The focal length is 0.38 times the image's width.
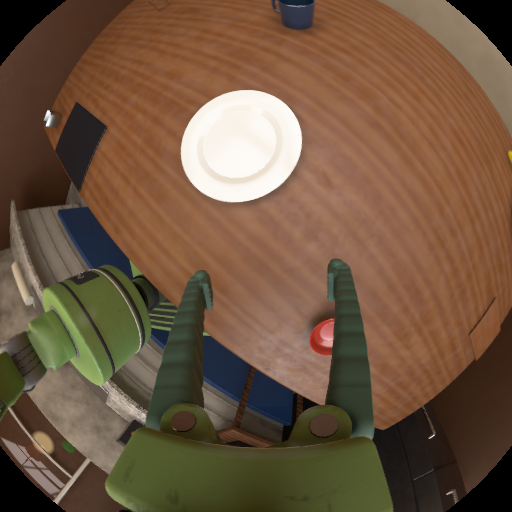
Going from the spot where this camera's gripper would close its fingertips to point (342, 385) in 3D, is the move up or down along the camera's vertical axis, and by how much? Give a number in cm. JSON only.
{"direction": "down", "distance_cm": 2.0}

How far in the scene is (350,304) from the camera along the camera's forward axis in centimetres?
11.8

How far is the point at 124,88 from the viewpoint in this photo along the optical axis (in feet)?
1.23

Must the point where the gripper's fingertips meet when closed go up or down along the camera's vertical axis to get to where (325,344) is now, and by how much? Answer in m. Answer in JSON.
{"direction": "down", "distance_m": 0.205}

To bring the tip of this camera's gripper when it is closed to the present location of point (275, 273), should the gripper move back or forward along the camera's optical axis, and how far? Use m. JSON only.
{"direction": "forward", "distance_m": 0.207}

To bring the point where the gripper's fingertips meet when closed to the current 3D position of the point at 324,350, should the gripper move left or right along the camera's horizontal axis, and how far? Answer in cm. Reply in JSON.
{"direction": "right", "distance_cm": 16.4}

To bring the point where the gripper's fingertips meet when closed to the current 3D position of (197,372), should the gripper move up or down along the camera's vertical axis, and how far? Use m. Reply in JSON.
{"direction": "down", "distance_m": 0.034}

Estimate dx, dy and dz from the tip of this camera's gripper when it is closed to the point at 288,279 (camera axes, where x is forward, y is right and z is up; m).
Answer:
(0.205, 0.059, -0.025)

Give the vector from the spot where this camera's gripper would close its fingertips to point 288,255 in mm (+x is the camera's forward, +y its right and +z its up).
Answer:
(192, 57, 31)

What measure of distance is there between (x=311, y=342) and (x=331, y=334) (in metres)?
0.06

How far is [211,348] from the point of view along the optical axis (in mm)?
1414

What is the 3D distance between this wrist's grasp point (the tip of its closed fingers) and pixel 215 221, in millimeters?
255

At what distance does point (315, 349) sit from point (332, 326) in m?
0.07

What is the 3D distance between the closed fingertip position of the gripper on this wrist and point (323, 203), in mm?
244

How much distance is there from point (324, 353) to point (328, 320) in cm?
10.9

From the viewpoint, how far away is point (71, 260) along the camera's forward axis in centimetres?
110.6

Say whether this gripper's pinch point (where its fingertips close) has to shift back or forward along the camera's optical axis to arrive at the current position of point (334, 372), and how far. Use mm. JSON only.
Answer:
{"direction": "back", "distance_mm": 165}

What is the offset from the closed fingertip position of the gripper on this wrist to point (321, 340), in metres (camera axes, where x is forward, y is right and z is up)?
(0.219, 0.156, -0.192)

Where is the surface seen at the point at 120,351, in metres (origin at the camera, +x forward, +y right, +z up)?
(0.403, -0.385, -0.271)

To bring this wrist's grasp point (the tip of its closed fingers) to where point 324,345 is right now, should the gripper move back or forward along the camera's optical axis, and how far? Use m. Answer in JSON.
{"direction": "forward", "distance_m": 0.218}
